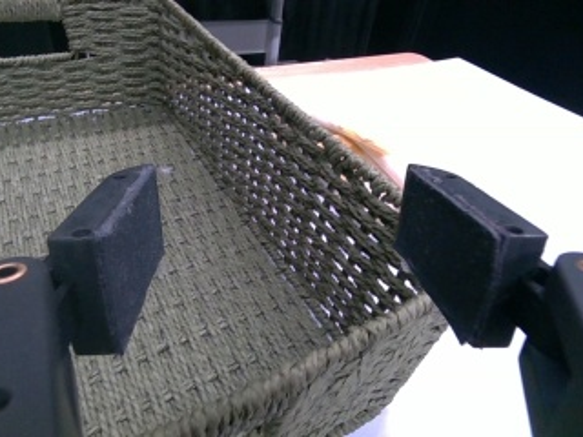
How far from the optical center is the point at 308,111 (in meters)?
0.480

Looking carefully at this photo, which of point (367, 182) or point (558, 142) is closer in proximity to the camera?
point (367, 182)

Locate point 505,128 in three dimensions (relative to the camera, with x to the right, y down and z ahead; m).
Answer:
(0.277, -0.118, 0.535)

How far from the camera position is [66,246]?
0.067m

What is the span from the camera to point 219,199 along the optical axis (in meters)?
0.322

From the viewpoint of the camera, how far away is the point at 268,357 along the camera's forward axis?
0.742 feet

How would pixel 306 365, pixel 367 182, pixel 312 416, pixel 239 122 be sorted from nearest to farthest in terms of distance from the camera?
pixel 306 365
pixel 312 416
pixel 367 182
pixel 239 122

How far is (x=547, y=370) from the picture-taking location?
71 millimetres

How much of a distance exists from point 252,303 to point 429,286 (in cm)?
16.8

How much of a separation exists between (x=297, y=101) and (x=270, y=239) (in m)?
0.270

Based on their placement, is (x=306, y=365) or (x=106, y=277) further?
(x=306, y=365)

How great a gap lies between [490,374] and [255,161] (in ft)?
0.651

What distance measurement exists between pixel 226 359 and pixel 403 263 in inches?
4.48

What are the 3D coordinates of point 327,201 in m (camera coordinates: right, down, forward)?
(0.019, -0.009, 0.215)

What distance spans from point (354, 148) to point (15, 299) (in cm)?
27.2

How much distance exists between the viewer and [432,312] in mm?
141

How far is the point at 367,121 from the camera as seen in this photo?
48.4 cm

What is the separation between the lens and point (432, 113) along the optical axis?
535 mm

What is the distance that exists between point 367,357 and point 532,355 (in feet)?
0.208

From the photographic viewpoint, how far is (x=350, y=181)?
195 millimetres

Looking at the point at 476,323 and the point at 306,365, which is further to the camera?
the point at 306,365

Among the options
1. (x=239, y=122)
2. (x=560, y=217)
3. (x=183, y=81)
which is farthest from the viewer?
(x=560, y=217)

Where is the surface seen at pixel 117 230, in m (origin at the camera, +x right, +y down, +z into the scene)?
(-0.035, 0.002, 0.076)
